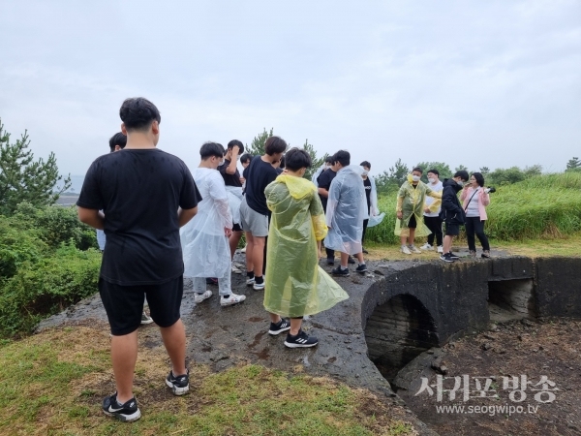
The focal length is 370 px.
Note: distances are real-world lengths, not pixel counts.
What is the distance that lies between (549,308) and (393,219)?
3.69 meters

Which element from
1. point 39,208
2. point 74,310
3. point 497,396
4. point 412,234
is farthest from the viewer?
point 39,208

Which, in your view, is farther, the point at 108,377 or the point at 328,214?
the point at 328,214

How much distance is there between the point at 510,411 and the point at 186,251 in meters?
4.67

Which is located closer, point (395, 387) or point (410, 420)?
point (410, 420)

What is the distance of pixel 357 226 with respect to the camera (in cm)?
520

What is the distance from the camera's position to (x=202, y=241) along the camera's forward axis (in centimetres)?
397

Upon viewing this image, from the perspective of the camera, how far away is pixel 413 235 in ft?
25.2

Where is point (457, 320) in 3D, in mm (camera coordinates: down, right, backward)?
(1956, 3198, -7070)

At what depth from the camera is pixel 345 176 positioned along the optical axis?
510 cm

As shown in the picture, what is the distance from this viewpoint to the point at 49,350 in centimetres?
318

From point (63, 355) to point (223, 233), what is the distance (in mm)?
1779

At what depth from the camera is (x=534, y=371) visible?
594 cm

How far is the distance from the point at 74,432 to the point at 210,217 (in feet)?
7.37

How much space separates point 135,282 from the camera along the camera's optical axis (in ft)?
6.86

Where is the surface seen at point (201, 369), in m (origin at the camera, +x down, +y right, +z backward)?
(1.21, -0.71, -2.96)

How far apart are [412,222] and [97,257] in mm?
5916

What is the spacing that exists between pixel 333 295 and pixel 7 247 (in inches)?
195

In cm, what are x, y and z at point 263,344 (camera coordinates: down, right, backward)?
(116, -24, -338)

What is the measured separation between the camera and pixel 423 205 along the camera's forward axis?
7234 millimetres

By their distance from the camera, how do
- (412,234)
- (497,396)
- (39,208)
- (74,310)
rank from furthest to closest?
1. (39,208)
2. (412,234)
3. (497,396)
4. (74,310)

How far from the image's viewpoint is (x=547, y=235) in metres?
9.38
